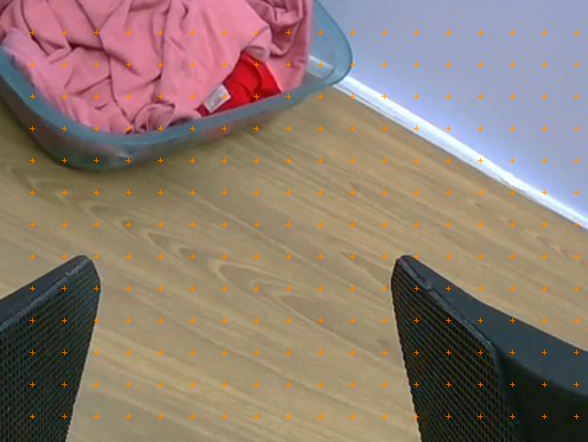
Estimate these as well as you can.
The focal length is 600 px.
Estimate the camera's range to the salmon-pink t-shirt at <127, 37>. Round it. 49 cm
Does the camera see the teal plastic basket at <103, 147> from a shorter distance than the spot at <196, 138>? yes
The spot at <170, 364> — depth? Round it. 42 cm
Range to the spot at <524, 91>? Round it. 70 cm
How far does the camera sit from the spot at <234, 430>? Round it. 42 cm
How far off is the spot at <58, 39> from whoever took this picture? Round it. 48 cm
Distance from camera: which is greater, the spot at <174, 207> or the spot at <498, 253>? the spot at <498, 253>
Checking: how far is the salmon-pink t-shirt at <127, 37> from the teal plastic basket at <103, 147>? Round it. 13 cm
